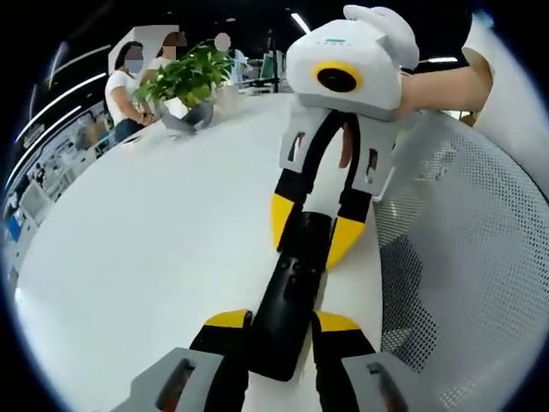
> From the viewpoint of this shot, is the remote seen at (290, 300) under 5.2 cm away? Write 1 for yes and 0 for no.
0
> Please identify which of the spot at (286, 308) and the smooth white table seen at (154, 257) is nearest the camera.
spot at (286, 308)
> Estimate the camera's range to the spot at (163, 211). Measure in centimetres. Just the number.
20.7
